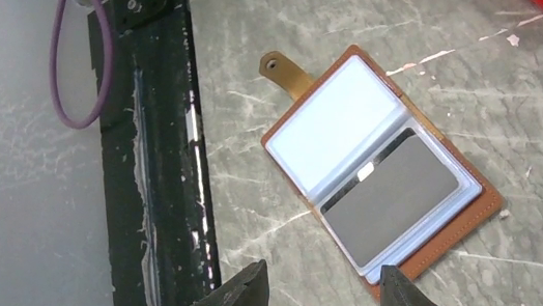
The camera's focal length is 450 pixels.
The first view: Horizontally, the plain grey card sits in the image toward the right.
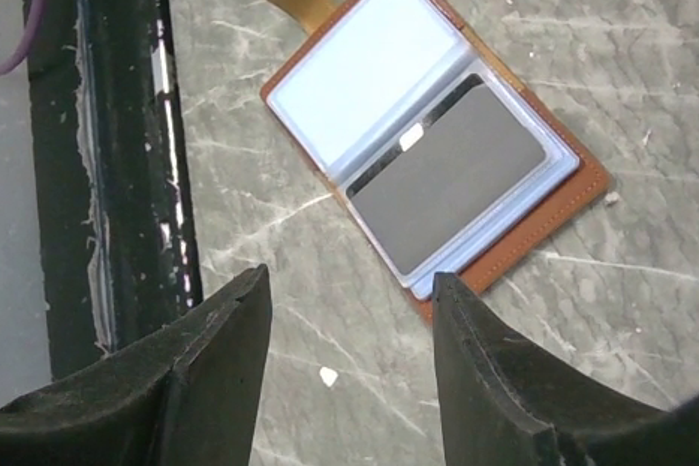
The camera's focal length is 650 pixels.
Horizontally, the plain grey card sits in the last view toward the right.
